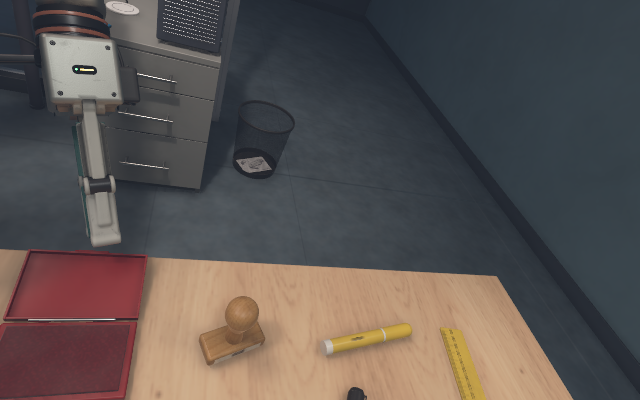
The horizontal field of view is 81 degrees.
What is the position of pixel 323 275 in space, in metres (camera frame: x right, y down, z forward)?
(0.005, 0.101, 0.502)

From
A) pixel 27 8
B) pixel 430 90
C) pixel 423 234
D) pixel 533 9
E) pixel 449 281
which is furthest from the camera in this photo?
pixel 430 90

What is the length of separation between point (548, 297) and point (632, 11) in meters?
1.428

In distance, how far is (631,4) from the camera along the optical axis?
1791 millimetres

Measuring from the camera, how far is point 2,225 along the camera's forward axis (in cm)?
120.7

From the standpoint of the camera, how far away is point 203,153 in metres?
1.441

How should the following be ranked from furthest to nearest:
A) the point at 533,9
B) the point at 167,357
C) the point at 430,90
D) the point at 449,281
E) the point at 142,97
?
the point at 430,90 > the point at 533,9 > the point at 142,97 > the point at 449,281 > the point at 167,357

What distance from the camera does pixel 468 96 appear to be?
277.2 centimetres

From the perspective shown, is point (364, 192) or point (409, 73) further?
point (409, 73)

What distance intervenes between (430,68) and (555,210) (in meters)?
1.746

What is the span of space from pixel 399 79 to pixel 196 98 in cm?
268.3

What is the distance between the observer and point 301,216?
170.2 cm

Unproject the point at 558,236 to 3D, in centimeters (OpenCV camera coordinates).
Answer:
(127.4, 19.5, 200.0)

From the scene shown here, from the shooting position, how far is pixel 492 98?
8.364ft

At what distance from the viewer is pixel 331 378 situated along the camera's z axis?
1.317 feet

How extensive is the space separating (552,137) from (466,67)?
0.997 m

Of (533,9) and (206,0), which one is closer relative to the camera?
(206,0)

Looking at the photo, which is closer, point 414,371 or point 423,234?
point 414,371

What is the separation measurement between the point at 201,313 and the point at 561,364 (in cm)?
170.9

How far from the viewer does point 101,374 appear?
325 millimetres

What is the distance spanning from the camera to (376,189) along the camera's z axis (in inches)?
81.16

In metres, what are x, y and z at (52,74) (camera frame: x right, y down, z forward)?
(-0.232, -0.109, 0.325)

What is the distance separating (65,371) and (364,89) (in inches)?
118.72
